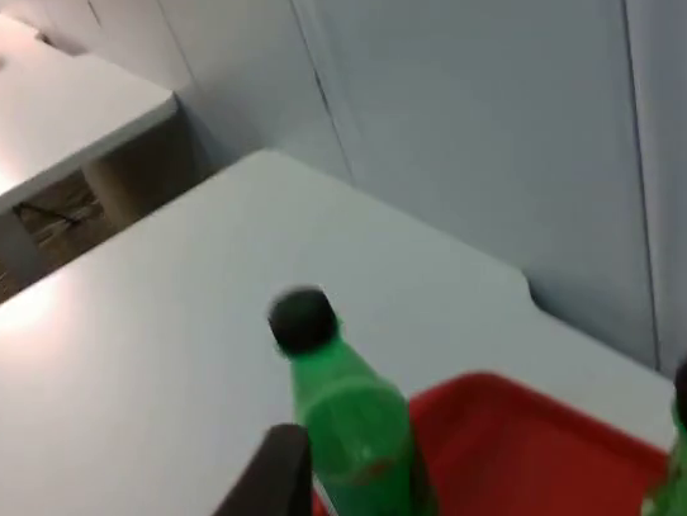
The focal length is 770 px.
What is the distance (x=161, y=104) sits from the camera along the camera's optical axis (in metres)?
1.257

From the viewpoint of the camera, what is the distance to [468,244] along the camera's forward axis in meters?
0.778

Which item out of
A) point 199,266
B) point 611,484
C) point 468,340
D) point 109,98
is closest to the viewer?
point 611,484

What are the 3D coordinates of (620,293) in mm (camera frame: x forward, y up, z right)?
(602, -28, 215)

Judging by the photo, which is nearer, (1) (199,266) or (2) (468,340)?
(2) (468,340)

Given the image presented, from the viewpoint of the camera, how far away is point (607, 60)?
0.474 m

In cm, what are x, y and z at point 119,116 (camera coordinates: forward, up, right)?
(125.5, 22.9, -36.0)

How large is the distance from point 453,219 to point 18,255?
2.595ft

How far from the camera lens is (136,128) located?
1.236 meters

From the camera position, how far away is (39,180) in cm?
116.5

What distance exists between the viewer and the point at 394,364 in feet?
2.216

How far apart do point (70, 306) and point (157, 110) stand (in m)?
0.433

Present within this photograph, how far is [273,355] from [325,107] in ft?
0.987

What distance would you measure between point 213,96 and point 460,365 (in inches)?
26.73

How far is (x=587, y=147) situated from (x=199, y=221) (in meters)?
0.600

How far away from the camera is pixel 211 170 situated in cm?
140.0

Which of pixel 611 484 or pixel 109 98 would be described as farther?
pixel 109 98

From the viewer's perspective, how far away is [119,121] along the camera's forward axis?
48.71 inches

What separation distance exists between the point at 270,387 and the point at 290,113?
1.304 ft

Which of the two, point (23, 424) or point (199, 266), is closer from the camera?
point (23, 424)

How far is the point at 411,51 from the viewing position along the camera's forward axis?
0.661 metres

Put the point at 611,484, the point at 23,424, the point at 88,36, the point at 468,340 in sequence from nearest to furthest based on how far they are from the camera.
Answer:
the point at 611,484, the point at 468,340, the point at 23,424, the point at 88,36

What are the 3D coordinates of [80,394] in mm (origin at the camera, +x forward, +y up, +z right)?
(787, -139, -266)
